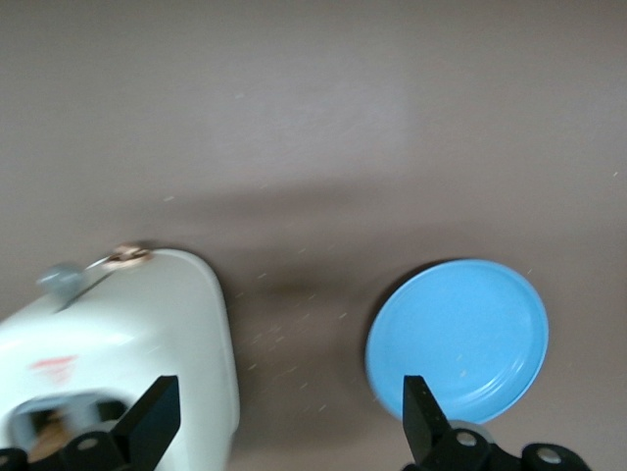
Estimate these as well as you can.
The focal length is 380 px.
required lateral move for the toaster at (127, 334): left
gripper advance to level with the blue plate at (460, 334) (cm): 25.6
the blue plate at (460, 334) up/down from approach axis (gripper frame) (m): 0.066 down
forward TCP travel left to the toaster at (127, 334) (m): 0.072
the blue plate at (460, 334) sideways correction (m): 0.172 to the right
